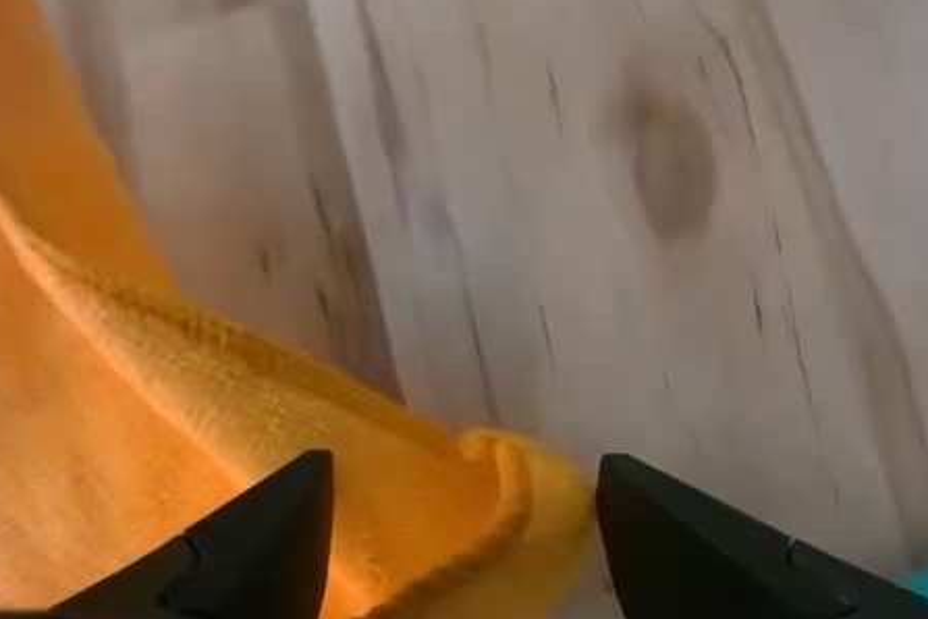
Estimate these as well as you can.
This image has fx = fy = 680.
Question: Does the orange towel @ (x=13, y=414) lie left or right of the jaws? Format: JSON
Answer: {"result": "left"}

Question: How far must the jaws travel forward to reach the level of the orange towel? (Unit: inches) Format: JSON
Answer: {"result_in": 1.2}

